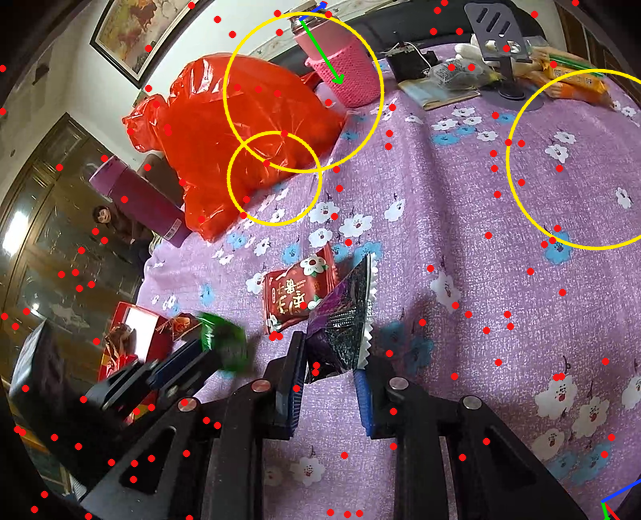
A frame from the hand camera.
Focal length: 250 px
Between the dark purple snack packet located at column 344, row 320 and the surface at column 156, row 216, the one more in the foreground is the dark purple snack packet located at column 344, row 320.
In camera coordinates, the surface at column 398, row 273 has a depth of 16 cm.
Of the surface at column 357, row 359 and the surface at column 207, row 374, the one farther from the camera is the surface at column 207, row 374.
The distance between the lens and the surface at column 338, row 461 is 12 cm.
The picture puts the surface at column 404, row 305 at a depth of 14 cm.
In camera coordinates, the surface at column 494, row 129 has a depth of 16 cm.
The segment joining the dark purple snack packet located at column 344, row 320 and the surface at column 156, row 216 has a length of 40 cm.
